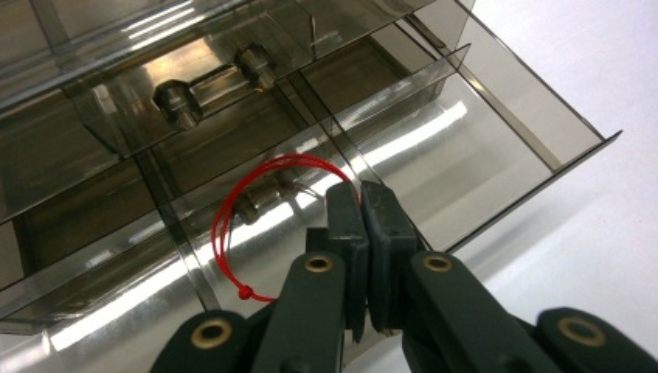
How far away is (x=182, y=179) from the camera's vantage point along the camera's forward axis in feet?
0.585

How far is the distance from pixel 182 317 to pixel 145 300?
0.065 ft

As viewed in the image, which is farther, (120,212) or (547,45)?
(547,45)

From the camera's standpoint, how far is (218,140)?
19.0 centimetres

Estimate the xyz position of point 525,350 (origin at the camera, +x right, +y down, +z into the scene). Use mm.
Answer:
(29, 24, 48)

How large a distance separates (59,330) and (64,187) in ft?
0.292

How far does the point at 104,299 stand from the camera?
154 mm

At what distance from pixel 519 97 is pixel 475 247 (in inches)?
2.80

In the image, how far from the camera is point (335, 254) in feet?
0.257

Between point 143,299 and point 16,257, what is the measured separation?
0.064 meters

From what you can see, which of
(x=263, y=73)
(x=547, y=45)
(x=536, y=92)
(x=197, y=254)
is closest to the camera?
(x=263, y=73)

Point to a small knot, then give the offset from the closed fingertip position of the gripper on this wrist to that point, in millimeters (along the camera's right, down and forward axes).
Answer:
(244,292), offset (-48, 41, 37)

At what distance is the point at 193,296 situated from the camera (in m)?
0.154

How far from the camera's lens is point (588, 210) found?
0.169m

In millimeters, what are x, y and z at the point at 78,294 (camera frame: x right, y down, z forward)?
(-109, 48, 146)

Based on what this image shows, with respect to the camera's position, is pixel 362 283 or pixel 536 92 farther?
pixel 536 92

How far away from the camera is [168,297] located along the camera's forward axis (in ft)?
0.506

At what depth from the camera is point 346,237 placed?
0.079 meters
